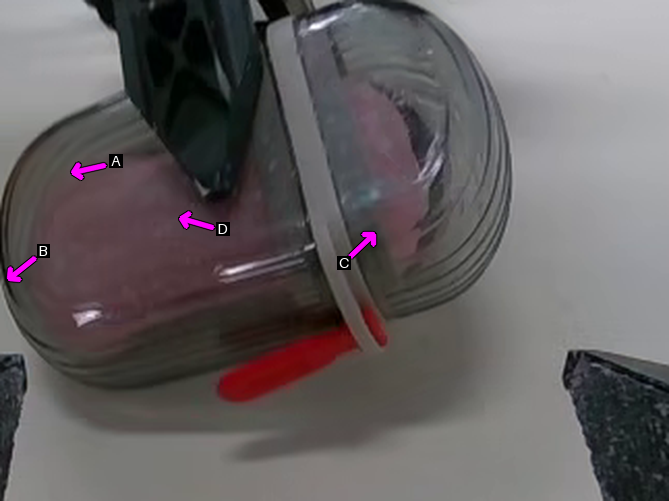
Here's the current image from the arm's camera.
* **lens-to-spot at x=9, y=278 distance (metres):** 0.170
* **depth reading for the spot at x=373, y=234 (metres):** 0.157
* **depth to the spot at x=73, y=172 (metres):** 0.175
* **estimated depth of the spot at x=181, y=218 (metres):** 0.163
